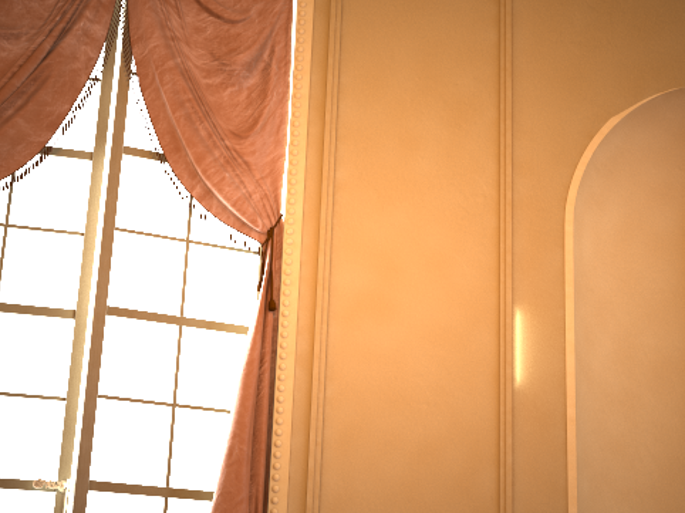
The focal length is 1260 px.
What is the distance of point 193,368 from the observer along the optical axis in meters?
4.60

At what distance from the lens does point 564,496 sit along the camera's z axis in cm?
420

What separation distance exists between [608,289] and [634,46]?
90cm

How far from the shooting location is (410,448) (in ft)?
14.2

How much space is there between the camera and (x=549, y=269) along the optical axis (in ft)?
14.6

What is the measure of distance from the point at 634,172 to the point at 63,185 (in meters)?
2.15

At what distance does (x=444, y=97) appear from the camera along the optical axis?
4744 mm

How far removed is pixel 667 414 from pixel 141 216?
206 cm

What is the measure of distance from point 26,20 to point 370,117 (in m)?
1.32

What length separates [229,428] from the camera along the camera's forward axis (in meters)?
4.31

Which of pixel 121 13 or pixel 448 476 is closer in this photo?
pixel 448 476

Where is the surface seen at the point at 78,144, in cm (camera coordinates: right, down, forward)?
(-100, -43, 480)

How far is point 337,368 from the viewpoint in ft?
14.6

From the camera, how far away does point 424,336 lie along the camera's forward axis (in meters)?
4.46

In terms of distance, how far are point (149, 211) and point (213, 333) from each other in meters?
0.51

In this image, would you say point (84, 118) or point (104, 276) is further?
point (84, 118)

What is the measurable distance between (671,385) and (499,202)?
0.93 metres

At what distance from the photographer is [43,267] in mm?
4622

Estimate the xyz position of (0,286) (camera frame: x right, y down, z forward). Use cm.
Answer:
(-123, 11, 457)

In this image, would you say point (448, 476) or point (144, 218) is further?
point (144, 218)

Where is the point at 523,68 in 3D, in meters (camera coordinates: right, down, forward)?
(0.68, -0.70, 4.72)
